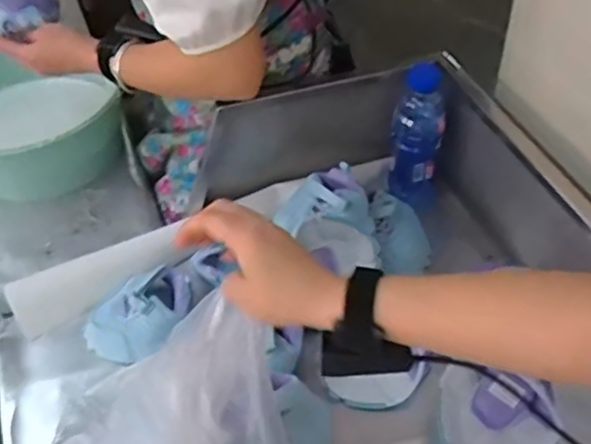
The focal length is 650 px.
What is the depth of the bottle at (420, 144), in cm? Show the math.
Edge pixels: (429, 62), (406, 203)
Real span ≈ 19.5 cm
Span in pixels = sqrt((429 - 406)^2 + (203 - 62)^2) = 143 px
Distance from the camera = focal length * real span / span in pixels = 650 * 19.5 / 143 = 88.6 cm
